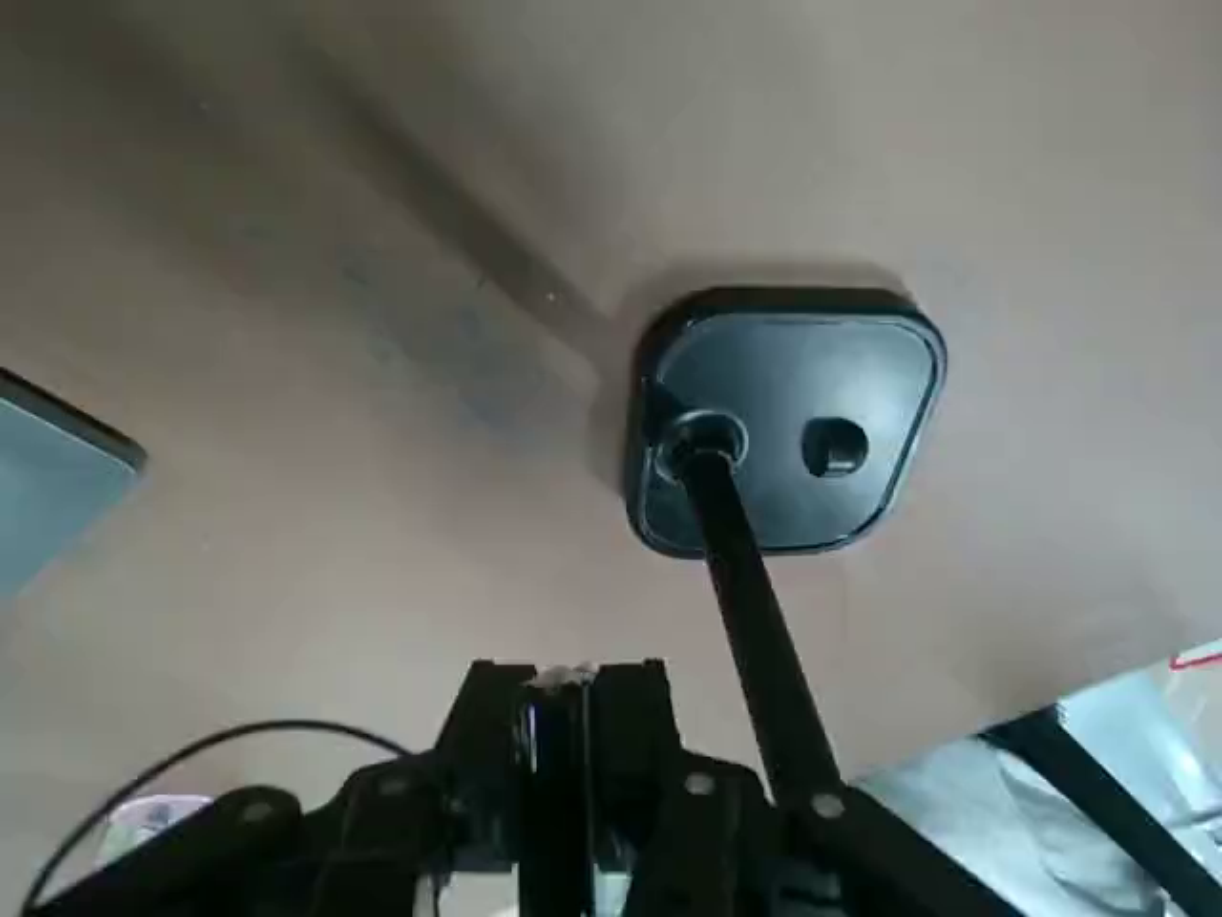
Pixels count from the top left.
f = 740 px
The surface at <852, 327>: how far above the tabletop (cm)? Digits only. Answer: 1.6
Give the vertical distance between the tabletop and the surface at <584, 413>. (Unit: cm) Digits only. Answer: 0.0
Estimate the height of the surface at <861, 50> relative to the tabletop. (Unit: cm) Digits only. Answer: 0.0
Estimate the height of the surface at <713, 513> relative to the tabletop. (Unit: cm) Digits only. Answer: 5.6
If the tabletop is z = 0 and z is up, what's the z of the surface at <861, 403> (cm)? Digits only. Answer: 1.8
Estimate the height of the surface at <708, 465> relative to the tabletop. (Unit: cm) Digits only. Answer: 3.2
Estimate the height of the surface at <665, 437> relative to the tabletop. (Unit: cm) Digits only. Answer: 1.8
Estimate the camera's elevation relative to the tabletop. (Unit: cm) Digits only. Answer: 23.2
